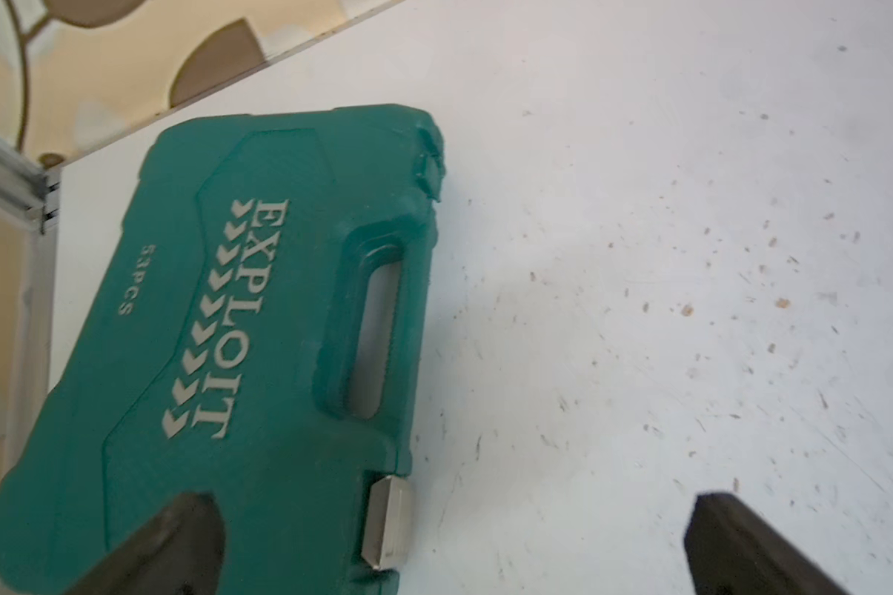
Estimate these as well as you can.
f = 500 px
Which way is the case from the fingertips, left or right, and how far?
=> 8.9 cm left
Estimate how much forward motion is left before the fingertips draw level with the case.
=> 13.0 cm
